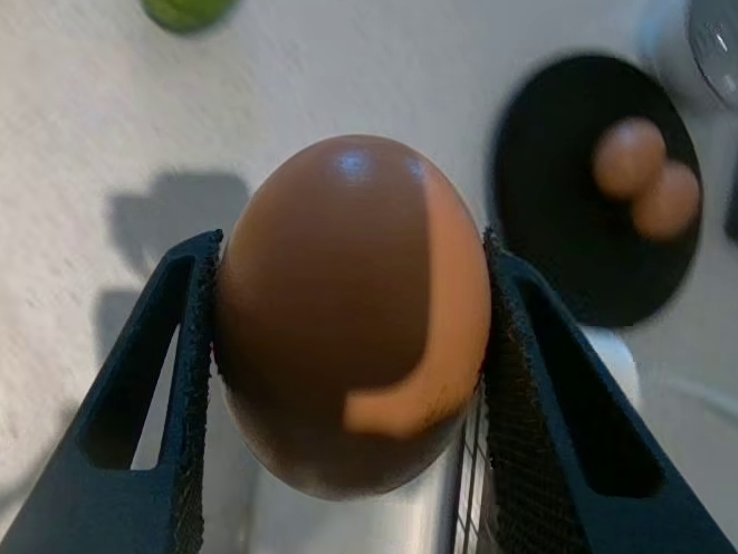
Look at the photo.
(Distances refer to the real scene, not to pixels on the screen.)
Distance (pixel (181, 142), pixel (698, 257)):
42.6 centimeters
brown egg pixel:
(353, 312)
more distant of pixel (338, 184) / pixel (483, 29):
pixel (483, 29)
